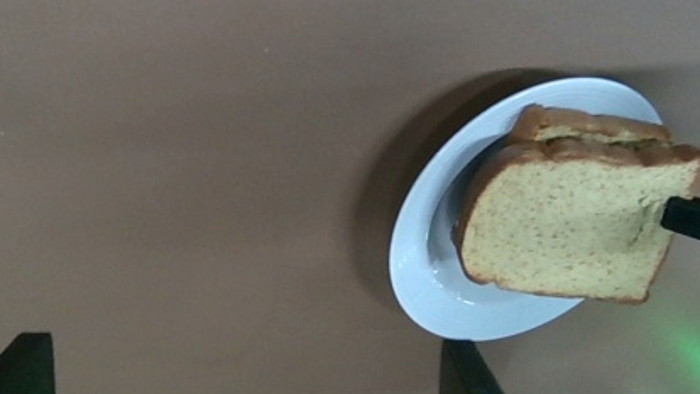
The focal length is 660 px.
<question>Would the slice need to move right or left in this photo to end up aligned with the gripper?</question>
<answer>left</answer>
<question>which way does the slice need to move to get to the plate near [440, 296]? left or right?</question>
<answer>left</answer>
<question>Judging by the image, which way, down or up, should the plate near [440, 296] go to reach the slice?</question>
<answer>up</answer>
